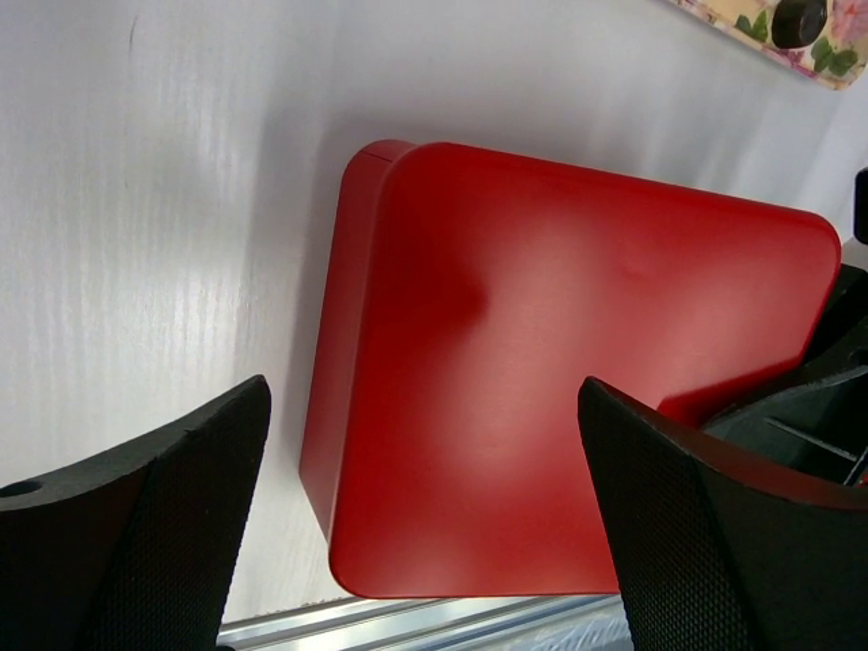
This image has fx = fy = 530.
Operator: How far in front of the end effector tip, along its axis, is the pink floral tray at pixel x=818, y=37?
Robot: 25 cm
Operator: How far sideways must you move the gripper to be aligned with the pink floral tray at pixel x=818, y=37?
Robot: 24 cm to the right
